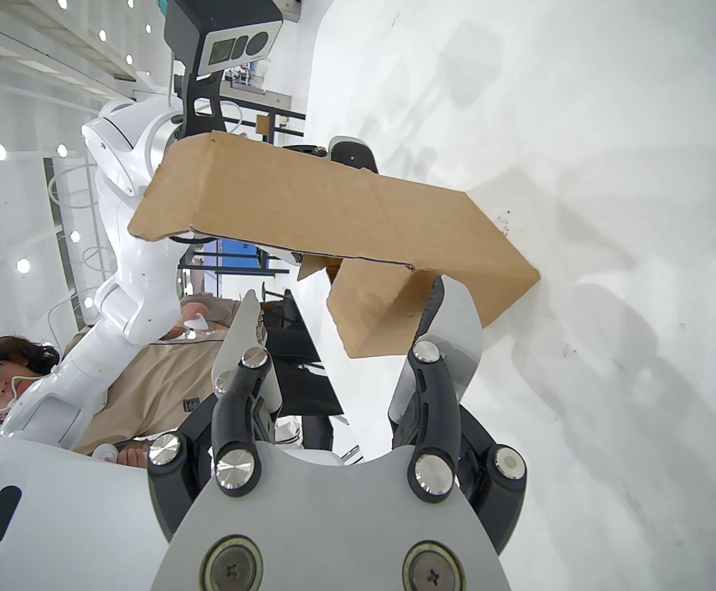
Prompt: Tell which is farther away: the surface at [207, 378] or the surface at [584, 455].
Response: The surface at [207, 378].

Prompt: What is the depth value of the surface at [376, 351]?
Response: About 6.1 in.

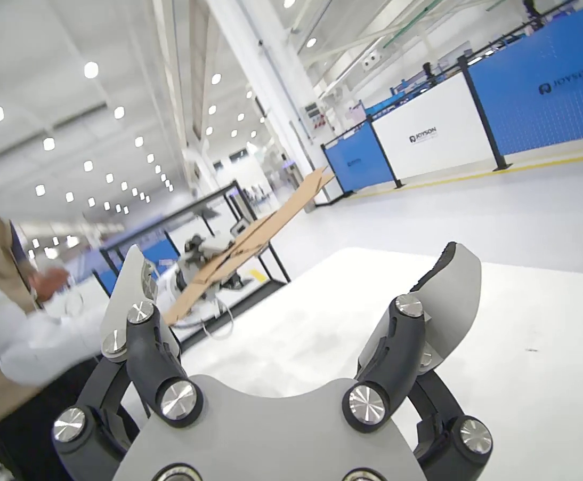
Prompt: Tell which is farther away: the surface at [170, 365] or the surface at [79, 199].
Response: The surface at [79, 199].

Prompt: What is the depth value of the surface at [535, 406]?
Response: About 8.8 in.

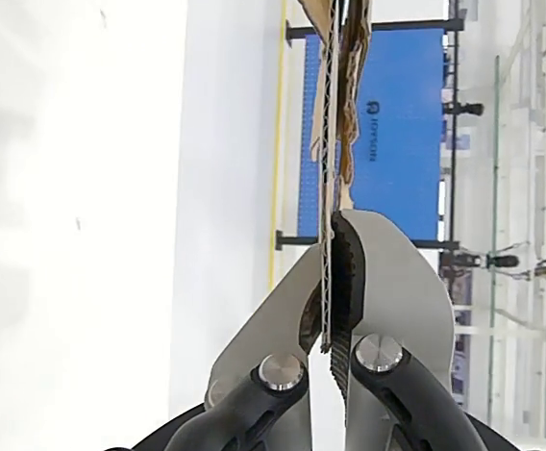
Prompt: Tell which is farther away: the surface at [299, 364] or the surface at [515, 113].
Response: The surface at [515, 113].

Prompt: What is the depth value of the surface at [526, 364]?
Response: About 173.2 in.

